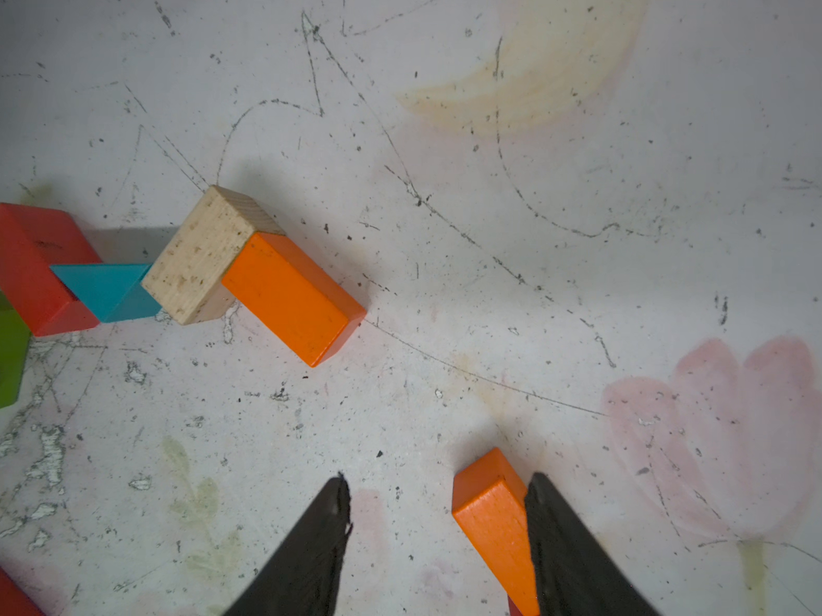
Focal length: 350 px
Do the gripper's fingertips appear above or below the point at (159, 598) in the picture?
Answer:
Above
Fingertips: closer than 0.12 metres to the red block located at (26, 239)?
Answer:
Nope
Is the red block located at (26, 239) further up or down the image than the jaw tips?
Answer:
Up
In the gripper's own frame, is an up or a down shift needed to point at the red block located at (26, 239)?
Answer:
Up
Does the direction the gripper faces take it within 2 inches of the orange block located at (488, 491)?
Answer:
Nope
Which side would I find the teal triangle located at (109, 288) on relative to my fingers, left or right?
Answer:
Left
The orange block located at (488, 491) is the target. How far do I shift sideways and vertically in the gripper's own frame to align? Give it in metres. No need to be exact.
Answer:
0.02 metres right / 0.06 metres down
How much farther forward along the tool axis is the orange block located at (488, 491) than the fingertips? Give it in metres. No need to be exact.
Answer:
~0.05 metres
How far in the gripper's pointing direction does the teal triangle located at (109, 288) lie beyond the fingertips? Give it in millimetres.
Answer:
~92 millimetres
